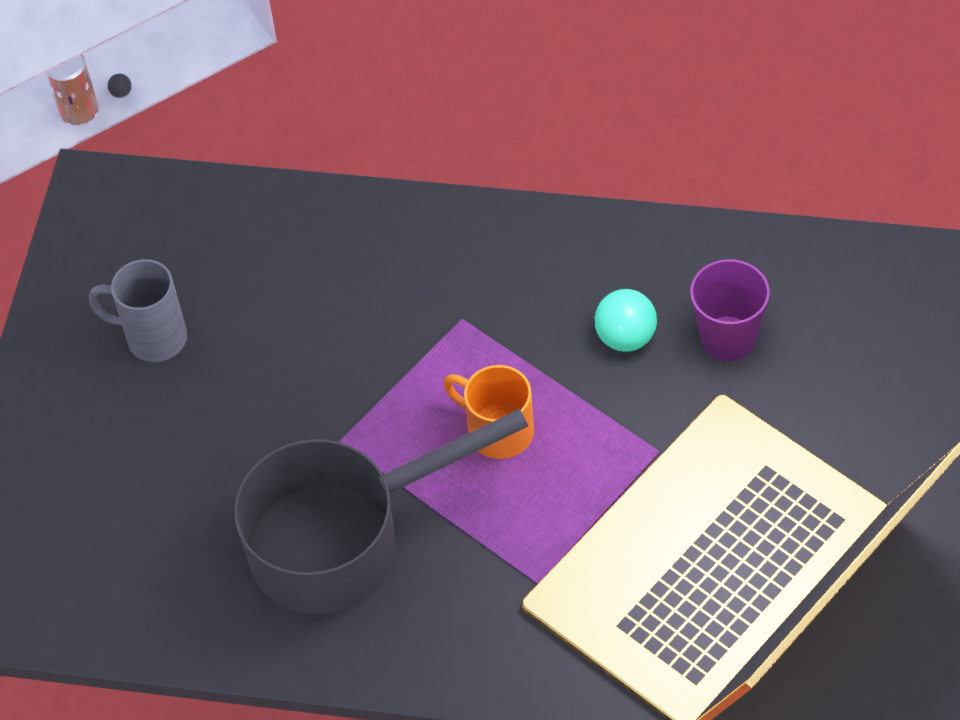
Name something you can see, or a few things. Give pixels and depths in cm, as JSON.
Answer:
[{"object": "pot", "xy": [333, 517], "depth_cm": 280.6}, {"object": "mug", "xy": [494, 403], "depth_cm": 287.2}]

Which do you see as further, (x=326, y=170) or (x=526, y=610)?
(x=326, y=170)

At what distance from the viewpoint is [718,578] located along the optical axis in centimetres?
272.5

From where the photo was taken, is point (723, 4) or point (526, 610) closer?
point (526, 610)

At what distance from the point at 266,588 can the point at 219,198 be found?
564 millimetres

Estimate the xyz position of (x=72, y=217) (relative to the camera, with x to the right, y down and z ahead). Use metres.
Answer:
(-0.501, -0.175, 3.067)

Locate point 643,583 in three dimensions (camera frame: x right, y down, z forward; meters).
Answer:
(0.179, 0.244, 2.728)

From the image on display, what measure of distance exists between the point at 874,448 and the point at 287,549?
67.1 cm

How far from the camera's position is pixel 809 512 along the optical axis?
2765mm

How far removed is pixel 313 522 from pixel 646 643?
0.404 metres

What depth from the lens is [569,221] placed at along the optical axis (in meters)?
3.020

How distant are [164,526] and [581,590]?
48.0 centimetres

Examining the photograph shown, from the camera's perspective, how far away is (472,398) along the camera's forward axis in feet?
9.288

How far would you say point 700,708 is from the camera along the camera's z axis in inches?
104.01

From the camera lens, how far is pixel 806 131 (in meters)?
4.004

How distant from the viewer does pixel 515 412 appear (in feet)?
8.950

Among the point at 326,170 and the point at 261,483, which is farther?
the point at 326,170

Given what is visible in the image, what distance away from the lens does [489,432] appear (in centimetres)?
272.3
